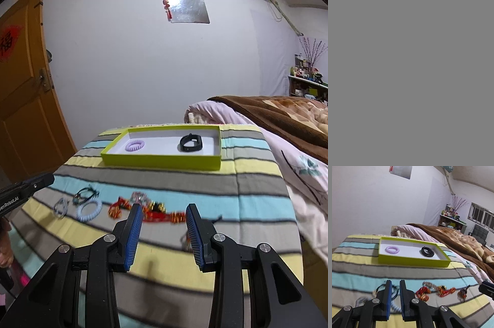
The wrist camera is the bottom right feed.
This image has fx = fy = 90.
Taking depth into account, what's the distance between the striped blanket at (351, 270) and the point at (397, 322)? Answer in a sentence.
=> In the real scene, the striped blanket at (351, 270) and the point at (397, 322) are separated by 18.5 cm, point to point.
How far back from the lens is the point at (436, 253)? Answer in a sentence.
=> From where the picture was taken, the point at (436, 253) is about 46.4 cm away.
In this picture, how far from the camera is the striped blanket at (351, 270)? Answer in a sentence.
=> Looking through the camera, the striped blanket at (351, 270) is about 21.6 cm away.
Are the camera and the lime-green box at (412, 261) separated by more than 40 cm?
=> No.
